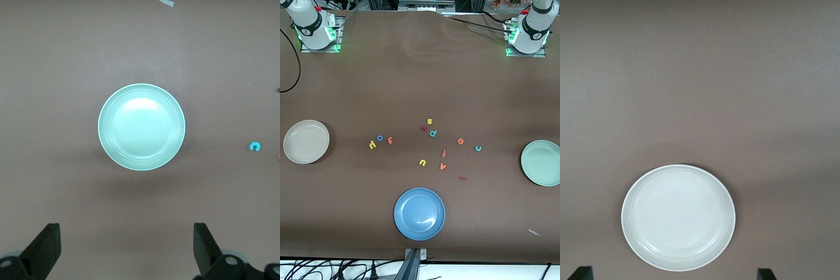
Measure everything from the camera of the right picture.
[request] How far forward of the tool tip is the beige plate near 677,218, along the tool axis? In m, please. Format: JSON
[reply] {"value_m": 0.34}
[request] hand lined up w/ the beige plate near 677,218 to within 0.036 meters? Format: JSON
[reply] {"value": false}
